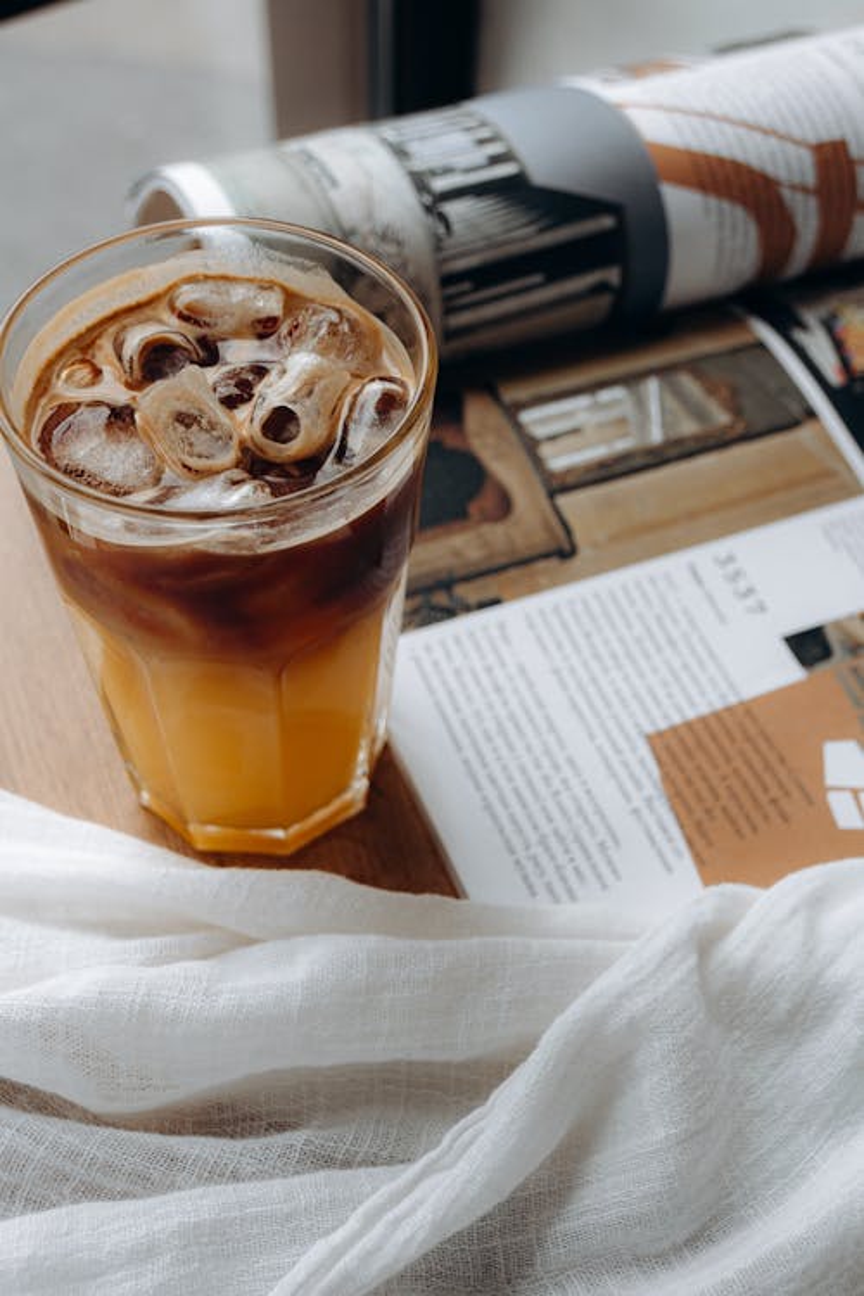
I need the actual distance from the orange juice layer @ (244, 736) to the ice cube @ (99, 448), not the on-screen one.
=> 8.3 cm
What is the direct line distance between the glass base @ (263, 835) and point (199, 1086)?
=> 7.0 cm
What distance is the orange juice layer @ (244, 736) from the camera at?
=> 47.5 cm
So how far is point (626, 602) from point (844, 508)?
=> 7.3 cm
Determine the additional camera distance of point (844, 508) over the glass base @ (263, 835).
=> 7.7 cm
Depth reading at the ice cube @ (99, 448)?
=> 42.7 cm
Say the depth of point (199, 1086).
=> 44.5 cm
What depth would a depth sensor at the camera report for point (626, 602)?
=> 54.4 cm
